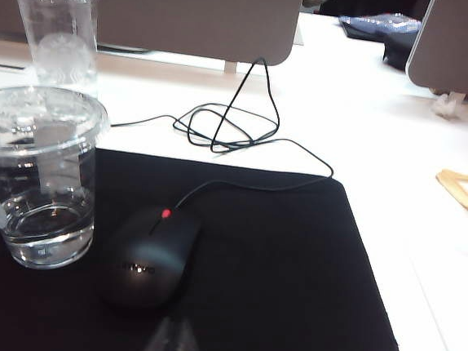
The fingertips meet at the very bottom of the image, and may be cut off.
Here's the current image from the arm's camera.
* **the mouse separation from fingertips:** 0.153 metres
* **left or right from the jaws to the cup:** left
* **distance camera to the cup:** 0.218 metres
